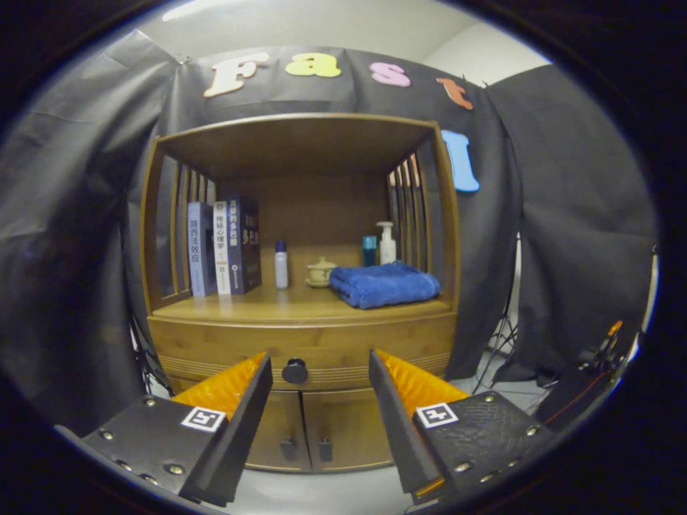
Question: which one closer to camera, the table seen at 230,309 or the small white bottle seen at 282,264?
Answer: The table

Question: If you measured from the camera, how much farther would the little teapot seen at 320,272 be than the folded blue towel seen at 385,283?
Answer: 7.5in

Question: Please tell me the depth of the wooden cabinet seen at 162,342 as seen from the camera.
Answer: 11.6in

